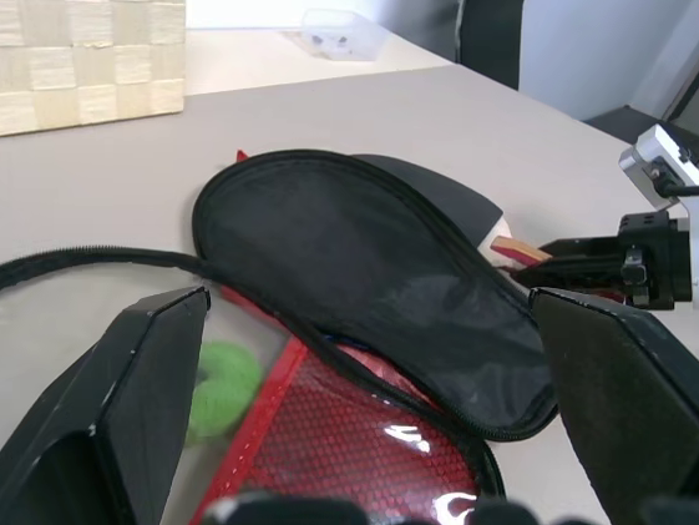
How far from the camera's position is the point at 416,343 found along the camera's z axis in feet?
0.902

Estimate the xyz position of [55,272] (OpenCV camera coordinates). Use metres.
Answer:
(-0.162, 0.006, 0.263)

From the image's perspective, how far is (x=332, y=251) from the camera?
0.324 metres

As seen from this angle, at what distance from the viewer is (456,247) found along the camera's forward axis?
358 millimetres

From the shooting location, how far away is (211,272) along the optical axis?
271 mm

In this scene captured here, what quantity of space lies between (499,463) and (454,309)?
9.6cm

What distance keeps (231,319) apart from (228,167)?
0.457 ft

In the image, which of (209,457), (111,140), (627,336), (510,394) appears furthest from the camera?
(111,140)

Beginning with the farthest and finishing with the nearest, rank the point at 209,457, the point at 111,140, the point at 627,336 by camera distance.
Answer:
1. the point at 111,140
2. the point at 209,457
3. the point at 627,336

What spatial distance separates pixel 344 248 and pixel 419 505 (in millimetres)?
170

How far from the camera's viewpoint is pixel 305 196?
0.362m

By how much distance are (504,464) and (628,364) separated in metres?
0.191

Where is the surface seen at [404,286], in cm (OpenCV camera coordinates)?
(3.5, 1.5, 31.5)

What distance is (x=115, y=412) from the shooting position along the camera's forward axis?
6.0cm

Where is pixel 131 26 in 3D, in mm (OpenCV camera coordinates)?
(-162, -175, 355)

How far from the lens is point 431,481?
0.711ft

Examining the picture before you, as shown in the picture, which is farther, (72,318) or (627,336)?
(72,318)

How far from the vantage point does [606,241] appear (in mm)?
330

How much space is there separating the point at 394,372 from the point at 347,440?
4.6cm

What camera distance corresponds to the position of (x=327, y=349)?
0.818ft

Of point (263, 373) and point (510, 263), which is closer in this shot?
point (263, 373)

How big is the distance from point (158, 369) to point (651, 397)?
7.1 centimetres
